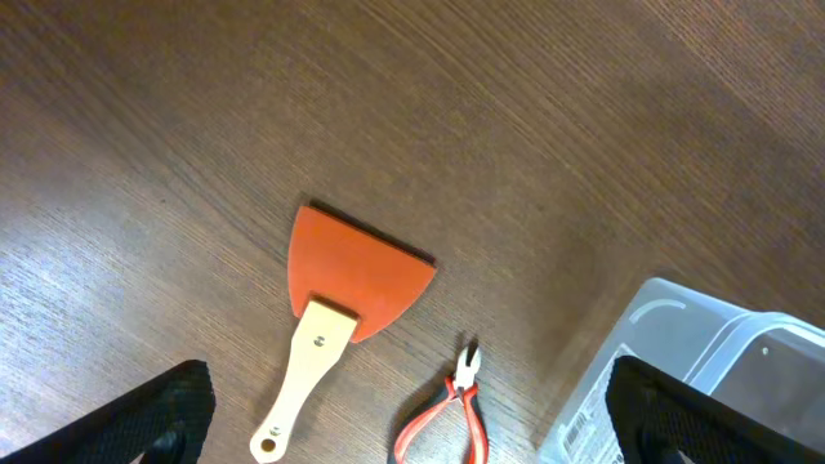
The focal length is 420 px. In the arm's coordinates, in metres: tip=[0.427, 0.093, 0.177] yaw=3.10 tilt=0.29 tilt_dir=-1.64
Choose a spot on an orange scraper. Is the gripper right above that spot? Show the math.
Orange scraper: at (359, 279)
Where the gripper would land: (410, 236)
Error right in the image ≈ -0.034 m
Error up in the image ≈ -0.027 m
Image right, in the arm's axes = (cos(yaw), sin(yaw)) = (cos(3.10), sin(3.10)) = (-0.999, 0.042)
Image up, in the arm's axes = (-sin(yaw), cos(yaw)) = (-0.042, -0.999)
Move = error right * image right + error up * image up = -0.034 * (-0.999, 0.042) + (-0.027) * (-0.042, -0.999) = (0.035, 0.026) m
Target = tip + move = (0.427, 0.093) + (0.035, 0.026) = (0.462, 0.119) m
Distance to move = sqrt(0.035^2 + 0.026^2) = 0.044 m
Lined up (within 0.02 m)? 0.044 >= 0.02, so no
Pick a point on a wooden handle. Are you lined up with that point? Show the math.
Wooden handle: at (325, 329)
Where the gripper would land: (410, 236)
Error right in the image ≈ -0.056 m
Error up in the image ≈ -0.060 m
Image right, in the arm's axes = (cos(yaw), sin(yaw)) = (cos(3.10), sin(3.10)) = (-0.999, 0.042)
Image up, in the arm's axes = (-sin(yaw), cos(yaw)) = (-0.042, -0.999)
Move = error right * image right + error up * image up = -0.056 * (-0.999, 0.042) + (-0.060) * (-0.042, -0.999) = (0.058, 0.058) m
Target = tip + move = (0.427, 0.093) + (0.058, 0.058) = (0.485, 0.151) m
Distance to move = sqrt(0.058^2 + 0.058^2) = 0.082 m
Lined up (within 0.02 m)? 0.082 >= 0.02, so no
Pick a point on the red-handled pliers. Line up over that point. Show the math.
Red-handled pliers: at (459, 388)
Where the gripper would land: (410, 236)
Error right in the image ≈ 0.036 m
Error up in the image ≈ -0.109 m
Image right, in the arm's axes = (cos(yaw), sin(yaw)) = (cos(3.10), sin(3.10)) = (-0.999, 0.042)
Image up, in the arm's axes = (-sin(yaw), cos(yaw)) = (-0.042, -0.999)
Move = error right * image right + error up * image up = 0.036 * (-0.999, 0.042) + (-0.109) * (-0.042, -0.999) = (-0.031, 0.110) m
Target = tip + move = (0.427, 0.093) + (-0.031, 0.110) = (0.396, 0.203) m
Distance to move = sqrt((-0.031)^2 + 0.110^2) = 0.114 m
Lined up to begin with (within 0.02 m)? 0.114 >= 0.02, so no
